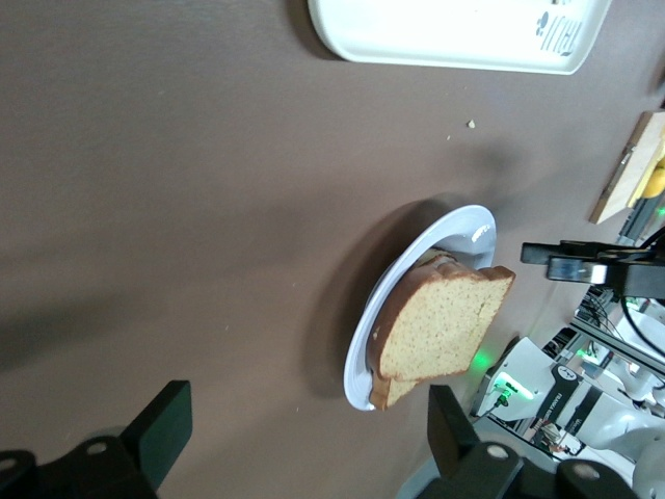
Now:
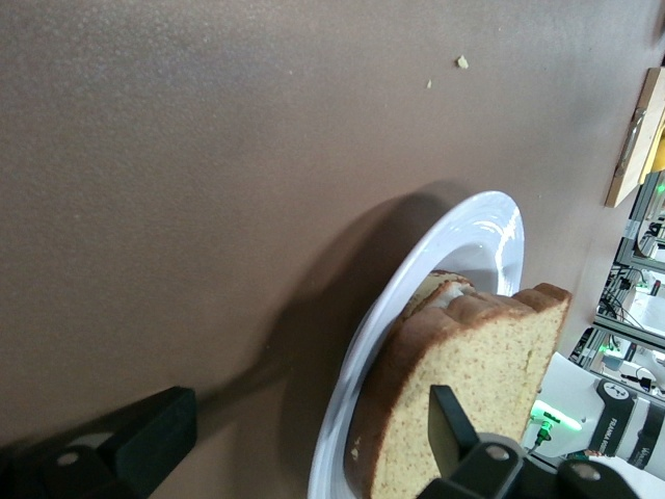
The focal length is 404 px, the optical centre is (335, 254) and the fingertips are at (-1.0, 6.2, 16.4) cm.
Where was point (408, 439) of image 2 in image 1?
[404, 332]
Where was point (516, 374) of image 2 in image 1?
[472, 315]
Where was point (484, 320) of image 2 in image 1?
[456, 276]
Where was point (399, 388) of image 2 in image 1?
[405, 302]
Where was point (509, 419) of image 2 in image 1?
[464, 344]
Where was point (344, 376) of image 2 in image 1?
[374, 297]
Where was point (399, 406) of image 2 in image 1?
[403, 312]
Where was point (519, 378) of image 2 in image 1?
[473, 319]
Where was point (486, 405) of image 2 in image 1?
[451, 329]
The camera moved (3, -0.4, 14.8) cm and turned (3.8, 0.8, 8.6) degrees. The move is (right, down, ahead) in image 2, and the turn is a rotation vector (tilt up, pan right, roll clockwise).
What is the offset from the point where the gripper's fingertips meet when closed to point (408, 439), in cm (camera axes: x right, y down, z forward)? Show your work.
Same point in image 1: (404, 332)
Lens distortion: small
Without the rotation = (404, 332) rotated by (-3.8, -0.8, -8.6) degrees = (412, 349)
Disparity in y = 349 − 439 = -90 px
Pixels from centre = 349 − 254 = 95 px
Depth = (focal length × move down − pixels from centre × move ahead) ÷ disparity = (404 × (-0.4) − 95 × 14.8) ÷ (-90) = (-161.6 − 1406) ÷ (-90) = -1567.6 ÷ (-90) = 17.4 cm
Right of the camera = (x − centre x) × depth ÷ focal length = (408 − 335) × 17.4 ÷ 404 = 3.1 cm
Down from the camera = (y − centre y) × depth ÷ focal length = (439 − 254) × 17.4 ÷ 404 = 8.0 cm
From the fingertips = (right, down, depth) − fingertips = (3.1, 8.0, 17.4) − (-1.0, 6.2, 16.4) = (4.1, 1.8, 1.0) cm
If I closed now, would that point be between the fingertips? no
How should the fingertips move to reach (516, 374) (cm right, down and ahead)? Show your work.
Same point in image 1: (472, 315)
Lens distortion: small
Without the rotation = (472, 315) rotated by (-3.8, -0.8, -8.6) degrees = (477, 321)
Disparity in y = 321 − 374 = -53 px
Pixels from centre = 321 − 254 = 67 px
Depth = (focal length × move down − pixels from centre × move ahead) ÷ disparity = (404 × (-0.4) − 67 × 14.8) ÷ (-53) = (-161.6 − 991.6) ÷ (-53) = -1153.2 ÷ (-53) = 21.8 cm
Right of the camera = (x − centre x) × depth ÷ focal length = (516 − 335) × 21.8 ÷ 404 = 9.8 cm
Down from the camera = (y − centre y) × depth ÷ focal length = (374 − 254) × 21.8 ÷ 404 = 6.5 cm
From the fingertips = (right, down, depth) − fingertips = (9.8, 6.5, 21.8) − (-1.0, 6.2, 16.4) = (10.8, 0.3, 5.4) cm
If I closed now, would that point be between the fingertips? no
